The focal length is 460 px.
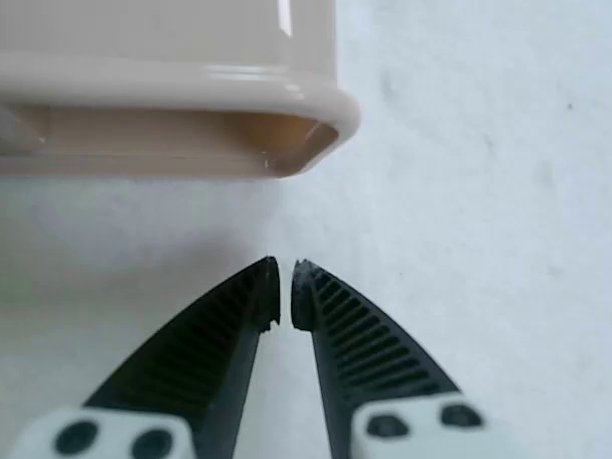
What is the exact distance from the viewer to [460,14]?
188 millimetres

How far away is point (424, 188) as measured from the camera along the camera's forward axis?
18.2 cm

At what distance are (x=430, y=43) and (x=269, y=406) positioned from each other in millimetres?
152

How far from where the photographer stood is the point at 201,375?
92 mm

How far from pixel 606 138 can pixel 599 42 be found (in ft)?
0.141

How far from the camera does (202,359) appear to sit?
96 millimetres

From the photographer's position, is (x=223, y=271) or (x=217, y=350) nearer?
(x=217, y=350)

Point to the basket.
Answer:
(184, 84)

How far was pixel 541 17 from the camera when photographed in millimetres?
195

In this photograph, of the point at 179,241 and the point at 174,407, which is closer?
the point at 174,407

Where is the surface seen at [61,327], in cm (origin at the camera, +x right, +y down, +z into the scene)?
(-8.1, 3.3, 15.2)

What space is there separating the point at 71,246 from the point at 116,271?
17mm

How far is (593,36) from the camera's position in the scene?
200 mm

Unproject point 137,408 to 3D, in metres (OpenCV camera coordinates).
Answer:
(-0.031, 0.032, 0.084)

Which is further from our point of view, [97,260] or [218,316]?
[97,260]

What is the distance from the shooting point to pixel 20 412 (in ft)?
0.487

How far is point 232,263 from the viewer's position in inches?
6.49

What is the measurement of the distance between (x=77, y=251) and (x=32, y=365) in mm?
39
